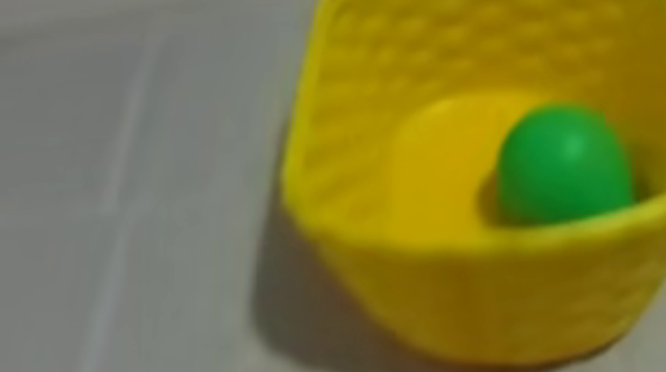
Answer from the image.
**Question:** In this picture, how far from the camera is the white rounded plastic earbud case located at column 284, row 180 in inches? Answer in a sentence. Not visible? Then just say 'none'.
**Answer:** none

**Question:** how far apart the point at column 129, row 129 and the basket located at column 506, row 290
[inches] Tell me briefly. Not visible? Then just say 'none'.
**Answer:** 13.9 inches or so.

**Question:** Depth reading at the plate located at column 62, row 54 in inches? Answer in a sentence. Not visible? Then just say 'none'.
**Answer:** none

